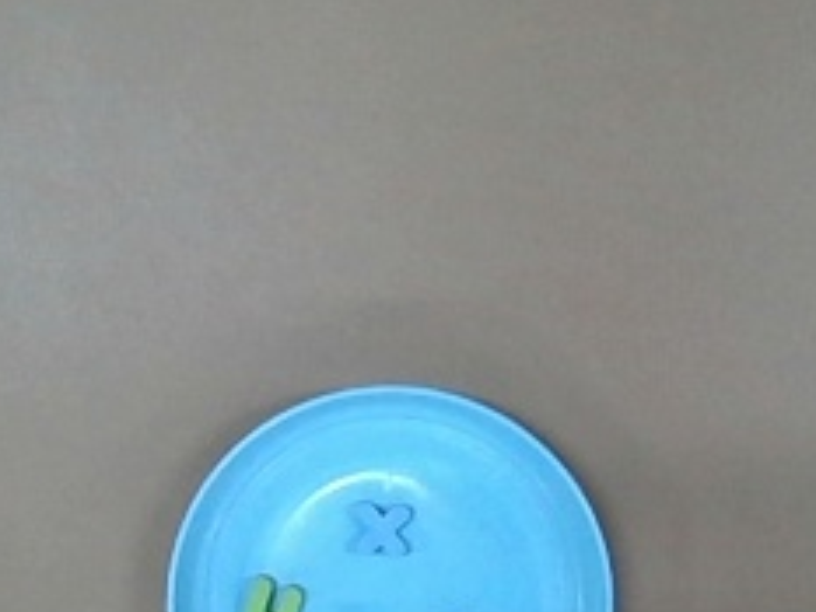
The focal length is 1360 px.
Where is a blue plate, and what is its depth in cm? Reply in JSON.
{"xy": [393, 571], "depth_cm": 62.7}
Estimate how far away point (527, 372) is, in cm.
62.1
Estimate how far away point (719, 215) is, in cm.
61.5
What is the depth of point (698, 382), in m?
0.624
